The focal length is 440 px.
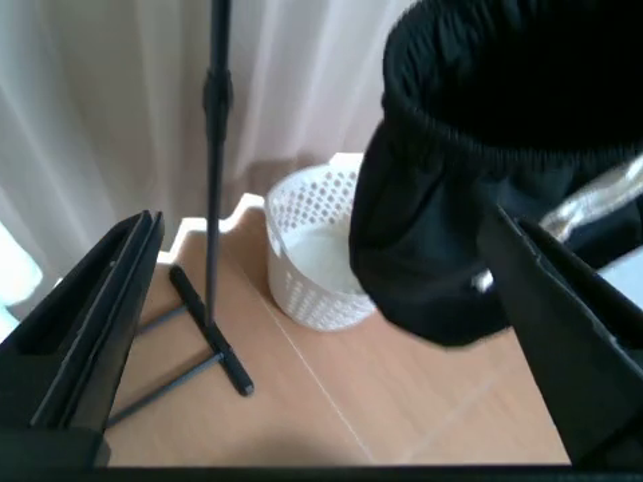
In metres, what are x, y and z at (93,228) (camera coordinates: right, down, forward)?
(-0.521, -0.029, 0.963)

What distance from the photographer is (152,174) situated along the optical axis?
37.30 inches

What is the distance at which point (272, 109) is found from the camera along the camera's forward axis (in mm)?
998

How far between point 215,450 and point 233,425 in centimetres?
7.2

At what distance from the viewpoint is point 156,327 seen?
3.759 ft

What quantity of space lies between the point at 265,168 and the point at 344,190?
22.7 cm

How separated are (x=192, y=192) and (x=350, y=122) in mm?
495

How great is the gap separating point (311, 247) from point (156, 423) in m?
0.638

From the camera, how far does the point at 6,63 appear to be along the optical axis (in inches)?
21.41

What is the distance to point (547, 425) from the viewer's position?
1.261 metres

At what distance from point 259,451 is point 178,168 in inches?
27.73

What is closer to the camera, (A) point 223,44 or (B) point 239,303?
(A) point 223,44

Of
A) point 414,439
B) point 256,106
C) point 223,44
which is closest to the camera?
point 223,44

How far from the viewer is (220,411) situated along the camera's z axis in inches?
42.70

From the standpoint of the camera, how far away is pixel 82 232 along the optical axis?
937 millimetres

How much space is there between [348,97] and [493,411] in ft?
3.091

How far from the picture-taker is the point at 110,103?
72.7 cm

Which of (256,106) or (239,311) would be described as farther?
(239,311)

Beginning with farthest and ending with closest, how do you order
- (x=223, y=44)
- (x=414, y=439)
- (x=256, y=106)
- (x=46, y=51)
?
(x=414, y=439), (x=256, y=106), (x=46, y=51), (x=223, y=44)

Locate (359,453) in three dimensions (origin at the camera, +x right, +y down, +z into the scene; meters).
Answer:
(0.093, 0.532, 1.110)

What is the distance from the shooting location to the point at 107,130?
0.772 m

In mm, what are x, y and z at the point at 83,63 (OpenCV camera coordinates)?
(-362, -270, 640)
